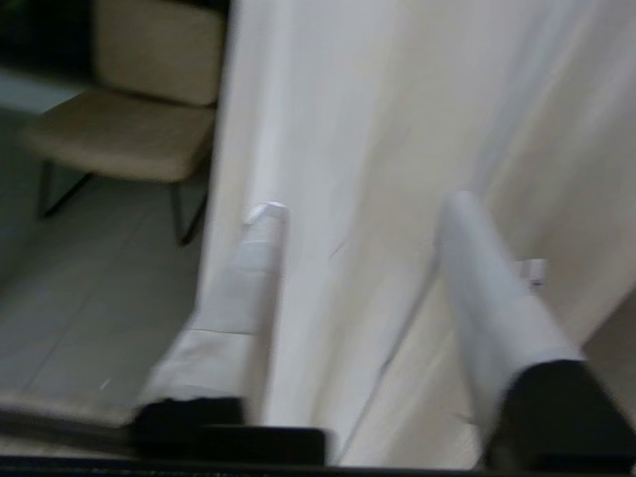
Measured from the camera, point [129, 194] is 1.9 m away.
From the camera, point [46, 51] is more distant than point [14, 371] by 0.8 m.
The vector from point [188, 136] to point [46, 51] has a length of 1.1 m.
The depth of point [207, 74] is 1.7 m.
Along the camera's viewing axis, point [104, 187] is 1.9 m out.
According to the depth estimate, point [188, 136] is 1.6 m from the camera.
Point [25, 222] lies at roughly 1.7 m from the camera.
